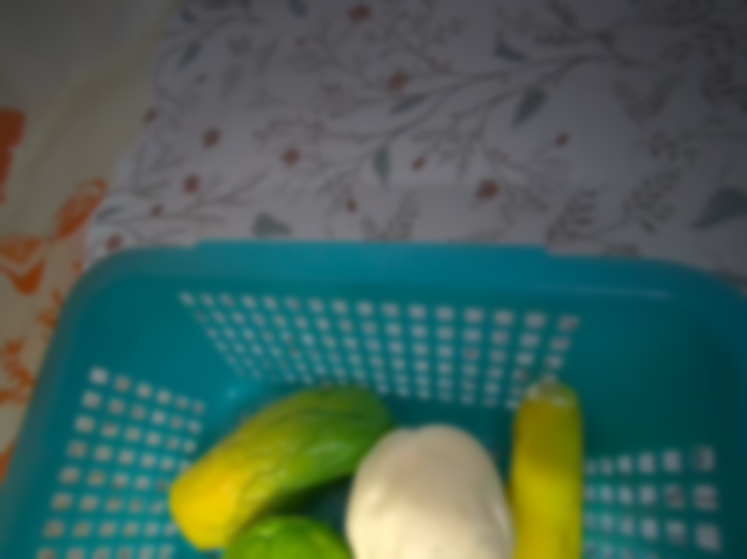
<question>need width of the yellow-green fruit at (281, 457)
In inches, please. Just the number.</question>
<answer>1.8</answer>
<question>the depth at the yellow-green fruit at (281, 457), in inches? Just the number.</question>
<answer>8.7</answer>
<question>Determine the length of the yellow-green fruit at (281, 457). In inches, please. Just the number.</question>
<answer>4.6</answer>
